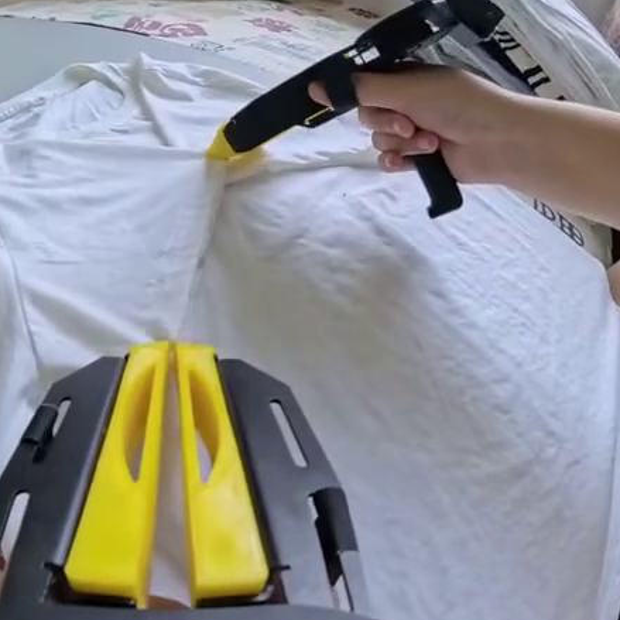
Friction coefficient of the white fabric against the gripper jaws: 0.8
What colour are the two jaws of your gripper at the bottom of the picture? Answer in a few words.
Bright yellow.
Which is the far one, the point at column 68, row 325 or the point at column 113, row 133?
The more distant is the point at column 113, row 133.
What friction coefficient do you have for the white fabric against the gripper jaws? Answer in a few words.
0.8
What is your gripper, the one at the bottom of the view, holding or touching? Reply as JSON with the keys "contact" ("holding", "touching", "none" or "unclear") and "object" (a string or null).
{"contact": "unclear", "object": "white fabric"}
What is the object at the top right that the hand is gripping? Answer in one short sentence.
It is a black handheld gripper tool with a yellow tip.
